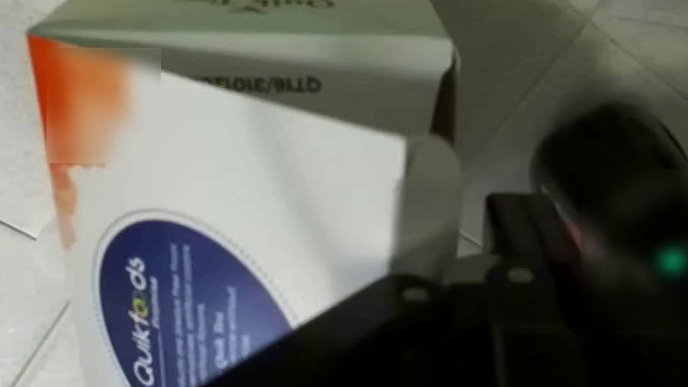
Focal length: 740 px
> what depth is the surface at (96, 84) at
Roughly 6.3 in.
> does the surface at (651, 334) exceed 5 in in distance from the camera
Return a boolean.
False
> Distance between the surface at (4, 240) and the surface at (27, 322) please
Around 1.8 in, point to point.
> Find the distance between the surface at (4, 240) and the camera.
It's about 13.3 in away.
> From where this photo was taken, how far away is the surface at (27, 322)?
Around 14.2 in.
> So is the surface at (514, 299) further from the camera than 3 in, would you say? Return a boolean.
True
